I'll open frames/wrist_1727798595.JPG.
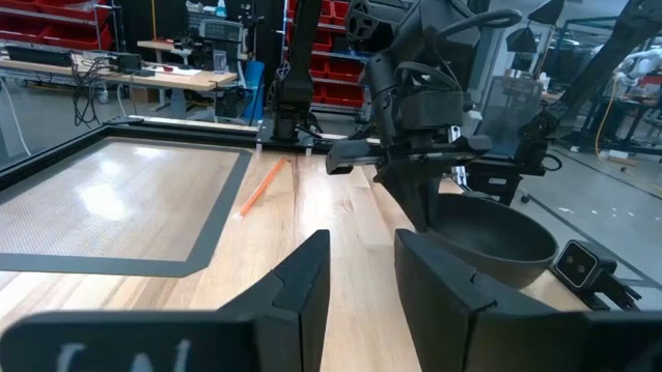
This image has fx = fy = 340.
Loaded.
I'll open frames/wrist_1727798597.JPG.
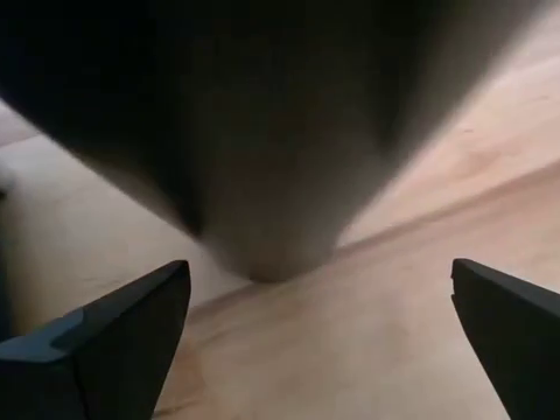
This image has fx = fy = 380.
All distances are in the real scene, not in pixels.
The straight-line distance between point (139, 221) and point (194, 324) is 5 cm.
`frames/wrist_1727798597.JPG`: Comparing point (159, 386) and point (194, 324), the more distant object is point (194, 324).
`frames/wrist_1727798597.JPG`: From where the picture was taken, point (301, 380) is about 13 cm away.
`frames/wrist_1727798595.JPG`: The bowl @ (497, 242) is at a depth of 40 cm.
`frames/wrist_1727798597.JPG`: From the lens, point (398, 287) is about 14 cm away.
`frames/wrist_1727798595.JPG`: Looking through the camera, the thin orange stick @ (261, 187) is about 56 cm away.
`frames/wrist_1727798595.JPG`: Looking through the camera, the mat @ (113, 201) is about 46 cm away.
